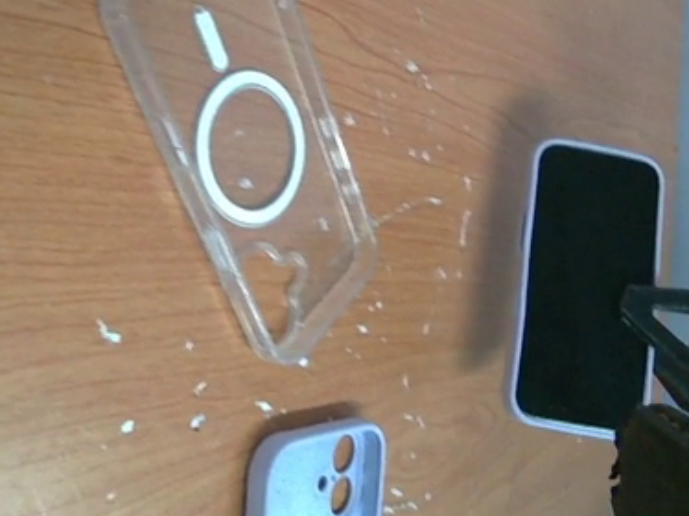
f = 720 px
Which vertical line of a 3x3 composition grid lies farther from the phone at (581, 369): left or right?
left
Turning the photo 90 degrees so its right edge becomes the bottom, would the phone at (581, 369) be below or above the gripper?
below
